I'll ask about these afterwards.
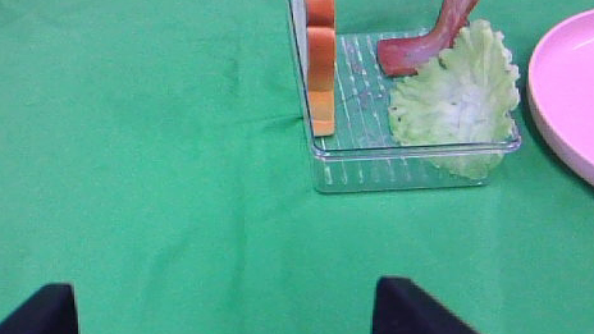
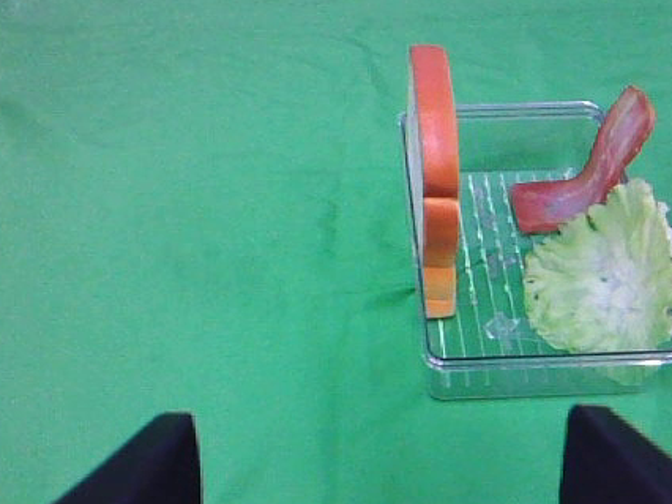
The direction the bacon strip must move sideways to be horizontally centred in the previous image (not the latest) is left.
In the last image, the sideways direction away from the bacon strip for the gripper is left.
